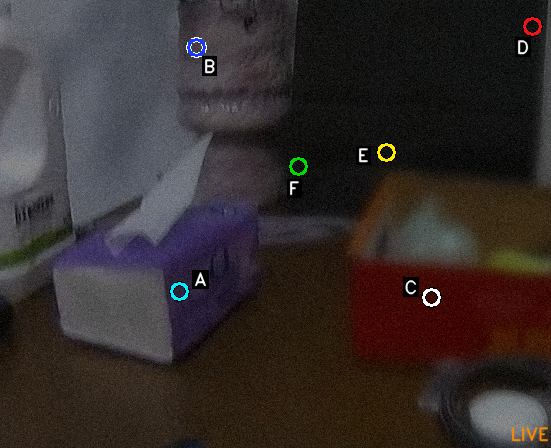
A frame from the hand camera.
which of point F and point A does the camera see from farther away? Point F.
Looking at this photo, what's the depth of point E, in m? 0.621 m.
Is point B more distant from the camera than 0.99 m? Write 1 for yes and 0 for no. 0
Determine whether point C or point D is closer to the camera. Point C.
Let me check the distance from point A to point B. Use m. 0.360 m.
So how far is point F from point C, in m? 0.322 m.
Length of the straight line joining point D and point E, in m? 0.190 m.
